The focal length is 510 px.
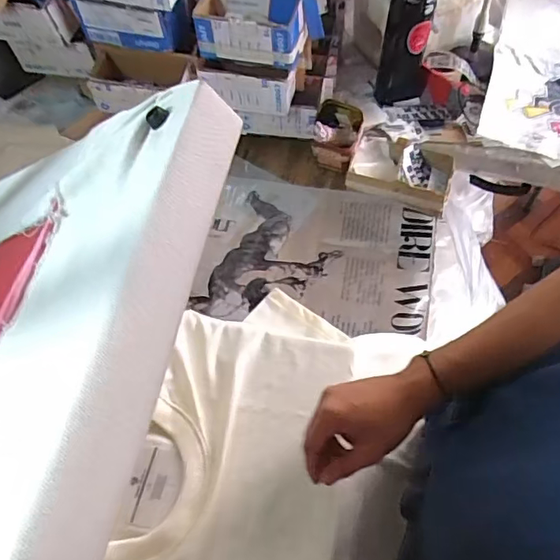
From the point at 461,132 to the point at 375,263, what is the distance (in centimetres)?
33.4

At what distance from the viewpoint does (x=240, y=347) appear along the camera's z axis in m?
0.64

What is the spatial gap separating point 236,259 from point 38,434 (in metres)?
0.62

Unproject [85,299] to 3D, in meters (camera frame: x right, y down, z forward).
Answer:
(-0.099, 0.010, 0.274)

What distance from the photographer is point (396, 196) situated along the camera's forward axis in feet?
2.82

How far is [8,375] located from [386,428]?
0.34 meters

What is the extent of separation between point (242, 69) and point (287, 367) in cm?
49.9

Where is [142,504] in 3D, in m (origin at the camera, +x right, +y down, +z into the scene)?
(-0.144, 0.237, 0.564)

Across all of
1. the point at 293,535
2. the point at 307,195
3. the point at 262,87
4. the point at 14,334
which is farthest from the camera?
the point at 307,195

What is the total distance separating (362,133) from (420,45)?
18.1 cm

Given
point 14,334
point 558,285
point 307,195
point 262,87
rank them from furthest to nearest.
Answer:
point 307,195
point 262,87
point 558,285
point 14,334

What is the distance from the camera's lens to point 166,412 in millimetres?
606

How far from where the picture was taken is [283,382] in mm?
622

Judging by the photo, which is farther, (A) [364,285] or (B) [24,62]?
(B) [24,62]

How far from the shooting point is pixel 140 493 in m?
0.57

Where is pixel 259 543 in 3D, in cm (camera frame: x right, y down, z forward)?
(-2.0, 27.7, 55.3)

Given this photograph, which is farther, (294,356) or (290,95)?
(290,95)

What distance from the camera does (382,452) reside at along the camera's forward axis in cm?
49.2

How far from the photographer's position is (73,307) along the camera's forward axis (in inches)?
10.81

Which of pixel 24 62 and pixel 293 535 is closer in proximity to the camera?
pixel 293 535

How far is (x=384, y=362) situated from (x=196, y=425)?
0.25 metres

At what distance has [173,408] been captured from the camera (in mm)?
608

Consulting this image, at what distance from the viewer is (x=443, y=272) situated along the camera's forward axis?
0.97m
